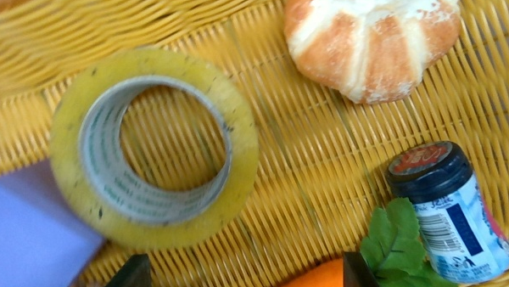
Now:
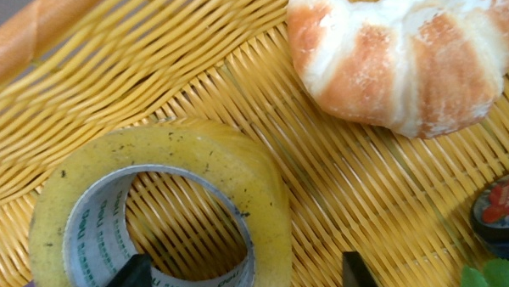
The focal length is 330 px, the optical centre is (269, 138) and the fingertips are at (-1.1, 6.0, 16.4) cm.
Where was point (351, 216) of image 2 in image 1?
[302, 159]
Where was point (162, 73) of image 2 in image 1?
[179, 15]
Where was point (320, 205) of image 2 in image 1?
[280, 146]
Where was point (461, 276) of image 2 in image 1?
[372, 215]
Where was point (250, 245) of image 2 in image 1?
[228, 154]
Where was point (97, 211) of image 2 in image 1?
[106, 113]
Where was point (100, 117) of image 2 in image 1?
[120, 39]
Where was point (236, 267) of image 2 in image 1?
[204, 184]
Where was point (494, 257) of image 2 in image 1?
[394, 197]
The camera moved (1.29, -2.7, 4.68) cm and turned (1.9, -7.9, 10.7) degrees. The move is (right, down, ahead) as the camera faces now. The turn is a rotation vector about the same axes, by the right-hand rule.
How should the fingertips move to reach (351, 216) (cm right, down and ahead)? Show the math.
In image 1: (302, 159)
Lens distortion: small
With the camera's turn undone = (302, 159) rotated by (-1.9, 7.9, -10.7) degrees = (353, 160)
Disparity in y = 160 - 216 = -56 px
Pixels from centre = 160 - 138 = 22 px
Depth = (focal length * move down - pixels from centre * move ahead) / disparity = (330 * (-2.7) - 22 * 4.68) / (-56) = (-891 - 102.96) / (-56) = -993.96 / (-56) = 17.7 cm
Right of the camera = (x - centre x) * depth / focal length = (351 - 269) * 17.7 / 330 = 4.4 cm
Down from the camera = (y - centre y) * depth / focal length = (216 - 138) * 17.7 / 330 = 4.2 cm
Offset = (right, down, depth) - fingertips = (4.4, 4.2, 17.7) - (-1.1, 6.0, 16.4) = (5.5, -1.8, 1.3) cm
Between the fingers? no
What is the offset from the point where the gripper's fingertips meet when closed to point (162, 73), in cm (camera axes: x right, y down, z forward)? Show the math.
In image 1: (179, 15)
Lens distortion: small
With the camera's turn undone = (179, 15) rotated by (-1.9, 7.9, -10.7) degrees = (208, 45)
Disparity in x = 208 - 162 = 46 px
Pixels from centre = 208 - 269 = -61 px
Depth = (focal length * move right - pixels from centre * move ahead) / disparity = (330 * 1.29 - (-61) * 4.68) / 46 = (425.7 - (-285.48)) / 46 = 711.18 / 46 = 15.5 cm
Right of the camera = (x - centre x) * depth / focal length = (162 - 269) * 15.5 / 330 = -5.0 cm
Down from the camera = (y - centre y) * depth / focal length = (73 - 138) * 15.5 / 330 = -3.1 cm
Offset = (right, down, depth) - fingertips = (-5.0, -3.1, 15.5) - (-1.1, 6.0, 16.4) = (-3.9, -9.1, -0.9) cm
Between the fingers? no
